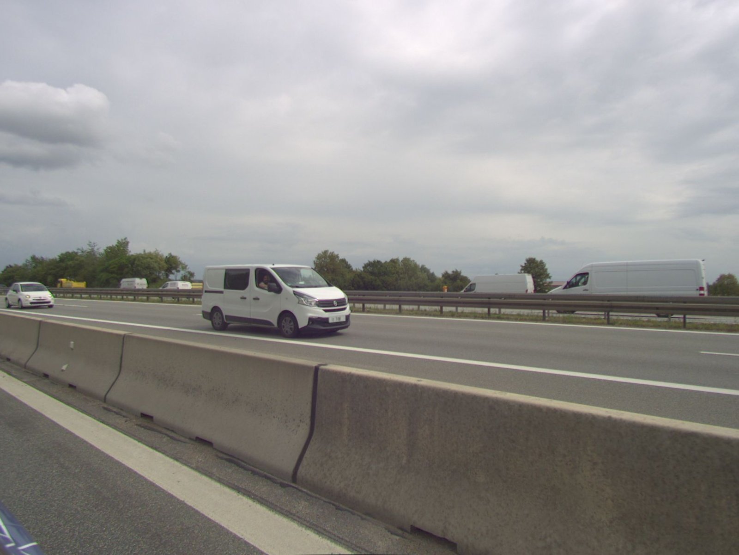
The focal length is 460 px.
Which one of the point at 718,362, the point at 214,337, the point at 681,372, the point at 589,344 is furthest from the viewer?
the point at 214,337

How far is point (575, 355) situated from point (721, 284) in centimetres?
1559

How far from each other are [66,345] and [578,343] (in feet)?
32.9

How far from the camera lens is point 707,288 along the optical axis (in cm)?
2029

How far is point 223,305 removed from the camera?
13.4 m

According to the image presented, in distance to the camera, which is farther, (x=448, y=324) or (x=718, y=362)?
(x=448, y=324)

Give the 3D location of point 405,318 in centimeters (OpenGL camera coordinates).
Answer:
(137, -154, -1776)

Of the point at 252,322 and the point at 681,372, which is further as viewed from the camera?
the point at 252,322

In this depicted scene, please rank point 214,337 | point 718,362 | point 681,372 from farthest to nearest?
point 214,337, point 718,362, point 681,372

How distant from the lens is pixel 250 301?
12.7 m

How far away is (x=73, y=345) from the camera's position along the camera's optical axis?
21.9ft

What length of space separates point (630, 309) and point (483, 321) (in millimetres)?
4457

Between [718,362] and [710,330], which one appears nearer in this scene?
[718,362]

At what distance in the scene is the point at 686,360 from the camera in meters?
8.50

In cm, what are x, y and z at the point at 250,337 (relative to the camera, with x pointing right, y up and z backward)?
(-323, -156, -1233)

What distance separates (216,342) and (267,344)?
1.42 meters

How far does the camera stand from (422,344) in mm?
10512

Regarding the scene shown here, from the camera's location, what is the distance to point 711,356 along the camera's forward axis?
8.87 m

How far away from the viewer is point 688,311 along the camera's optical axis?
13.5 meters

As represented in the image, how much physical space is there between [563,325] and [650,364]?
6.82 metres

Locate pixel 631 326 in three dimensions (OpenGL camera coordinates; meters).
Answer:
(8.03, -1.46, -14.40)

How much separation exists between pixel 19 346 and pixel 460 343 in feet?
29.6

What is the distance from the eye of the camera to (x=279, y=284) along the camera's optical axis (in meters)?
14.1
